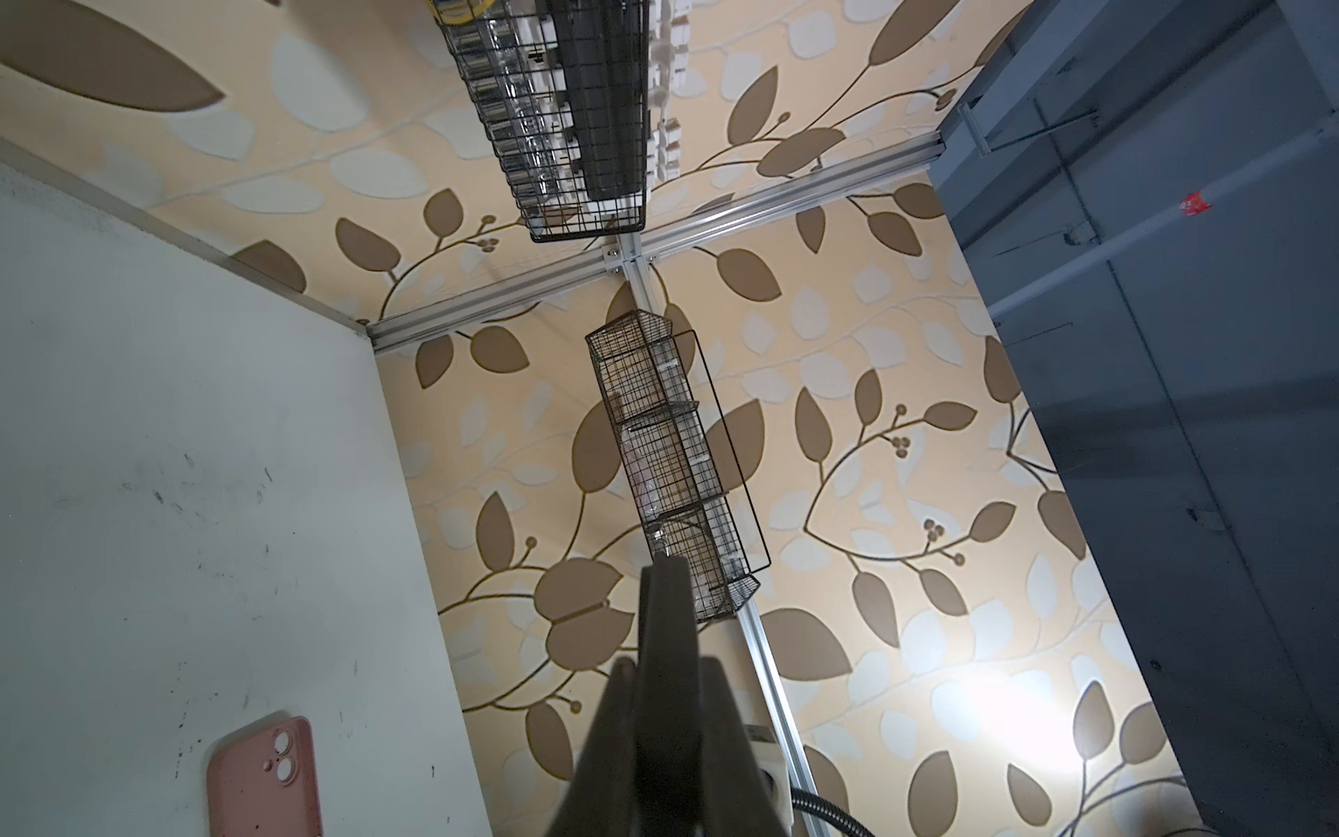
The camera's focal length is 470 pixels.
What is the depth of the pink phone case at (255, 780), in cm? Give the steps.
Physical span ≈ 7.7 cm
Edges: (207, 785), (315, 776)
Span in pixels = √((315 − 207)² + (785 − 776)²) = 108 px
Distance from the camera = focal length × physical span ÷ span in pixels = 470 × 7.7 ÷ 108 = 33.5 cm
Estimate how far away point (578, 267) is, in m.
0.743
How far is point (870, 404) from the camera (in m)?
0.739
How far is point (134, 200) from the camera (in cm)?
40.0
